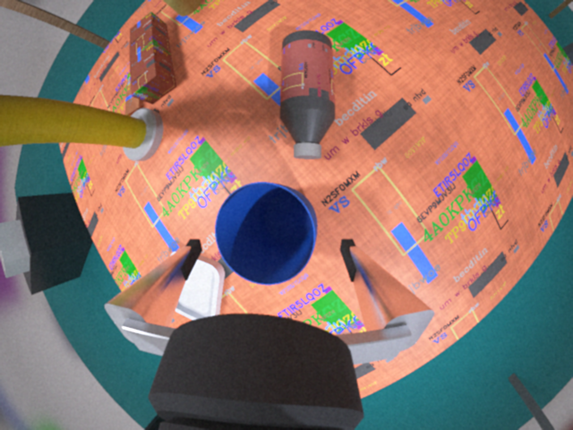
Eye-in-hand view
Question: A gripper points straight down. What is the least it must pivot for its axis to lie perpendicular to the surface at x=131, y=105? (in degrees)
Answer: 1

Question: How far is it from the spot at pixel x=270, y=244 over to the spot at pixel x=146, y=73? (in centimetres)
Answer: 31.3

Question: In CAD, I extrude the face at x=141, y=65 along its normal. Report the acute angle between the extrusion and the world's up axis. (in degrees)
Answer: 0

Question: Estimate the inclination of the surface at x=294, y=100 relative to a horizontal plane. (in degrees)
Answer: 21

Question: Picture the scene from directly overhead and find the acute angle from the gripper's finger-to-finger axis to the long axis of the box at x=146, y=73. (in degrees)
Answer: 70

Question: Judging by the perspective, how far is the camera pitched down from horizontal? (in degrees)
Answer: 77

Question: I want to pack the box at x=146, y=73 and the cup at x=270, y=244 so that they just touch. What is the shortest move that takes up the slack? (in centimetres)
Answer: 23.6

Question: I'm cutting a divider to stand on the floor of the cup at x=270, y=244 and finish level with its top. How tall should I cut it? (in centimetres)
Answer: 10.7

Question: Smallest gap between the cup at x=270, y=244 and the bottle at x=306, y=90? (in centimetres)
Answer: 3.4

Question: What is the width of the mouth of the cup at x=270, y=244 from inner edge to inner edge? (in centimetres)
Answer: 8.0

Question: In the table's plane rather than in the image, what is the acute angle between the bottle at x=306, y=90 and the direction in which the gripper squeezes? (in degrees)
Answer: 89

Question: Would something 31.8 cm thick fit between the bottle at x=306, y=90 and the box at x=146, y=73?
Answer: no

